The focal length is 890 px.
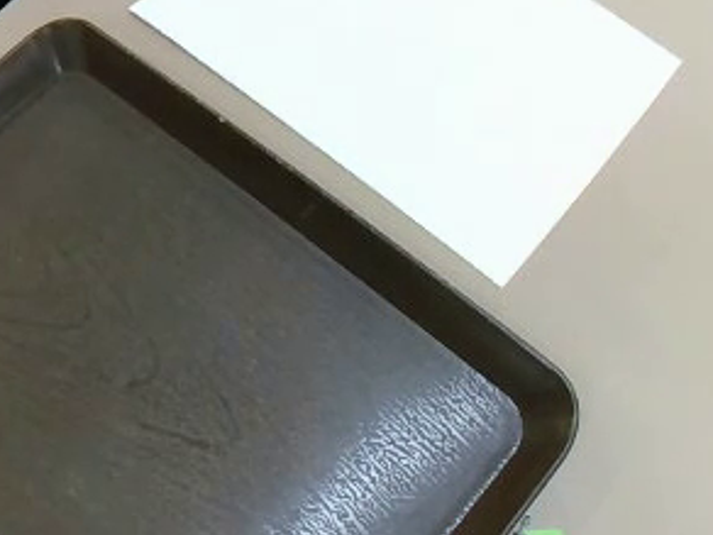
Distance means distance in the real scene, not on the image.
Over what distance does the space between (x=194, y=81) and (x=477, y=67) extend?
6.96 inches

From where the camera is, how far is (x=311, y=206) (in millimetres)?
477

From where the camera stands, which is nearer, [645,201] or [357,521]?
[357,521]

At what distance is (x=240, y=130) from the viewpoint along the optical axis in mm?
487

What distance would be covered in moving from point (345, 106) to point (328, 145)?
30 millimetres

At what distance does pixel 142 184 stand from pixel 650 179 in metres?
0.303

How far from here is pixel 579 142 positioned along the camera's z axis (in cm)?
52.4

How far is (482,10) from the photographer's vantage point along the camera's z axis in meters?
0.562

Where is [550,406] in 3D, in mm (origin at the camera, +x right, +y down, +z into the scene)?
(100, 70, 442)

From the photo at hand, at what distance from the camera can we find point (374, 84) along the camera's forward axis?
534 mm

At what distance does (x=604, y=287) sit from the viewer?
0.488 meters

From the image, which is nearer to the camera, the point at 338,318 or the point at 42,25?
the point at 338,318

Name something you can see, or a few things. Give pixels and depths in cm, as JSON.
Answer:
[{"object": "empty tray", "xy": [145, 431], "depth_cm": 43.8}, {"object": "single sheet", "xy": [411, 50], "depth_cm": 54.6}]

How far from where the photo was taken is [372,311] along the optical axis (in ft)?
1.540

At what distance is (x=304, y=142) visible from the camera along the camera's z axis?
1.688 feet

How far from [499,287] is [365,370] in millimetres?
90

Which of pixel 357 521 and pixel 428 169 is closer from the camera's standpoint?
pixel 357 521

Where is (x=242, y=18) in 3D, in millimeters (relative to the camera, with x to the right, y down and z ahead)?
(-71, -161, 551)
